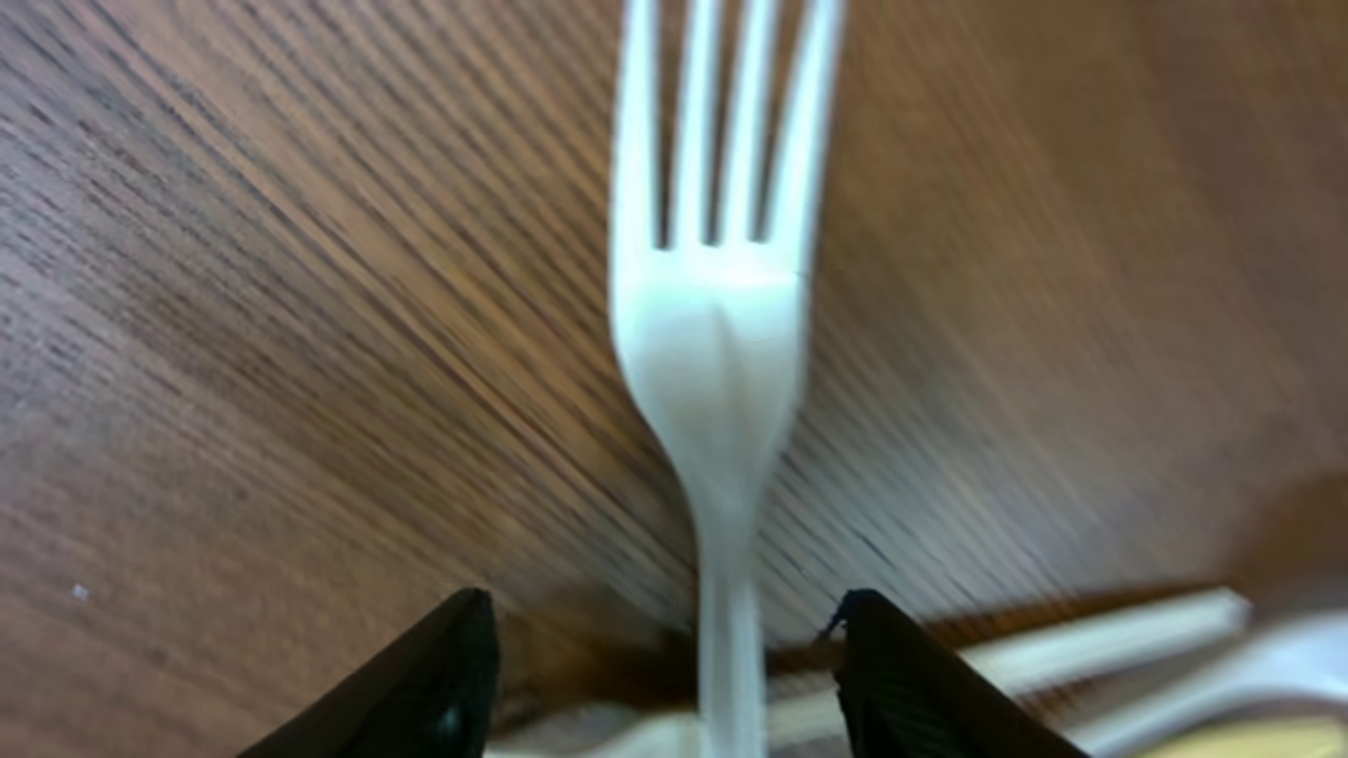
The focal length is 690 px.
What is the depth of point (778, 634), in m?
0.119
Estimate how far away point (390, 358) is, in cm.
9.2
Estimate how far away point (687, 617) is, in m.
0.114
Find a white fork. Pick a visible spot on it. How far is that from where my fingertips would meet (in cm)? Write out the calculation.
Where the fingertips would meet: at (667, 622), depth ≈ 9.5 cm
White fork: at (708, 293), depth ≈ 8.9 cm
Forward = object depth − fingertip depth = 8.9 − 9.5 = -0.6 cm
Right of the fingertips ≈ 0.5 cm
Down from the fingertips ≈ -4.5 cm
Total distance = √(forward² + right² + down²) = √((-0.6)² + 0.5² + (-4.5)²) = 4.6 cm
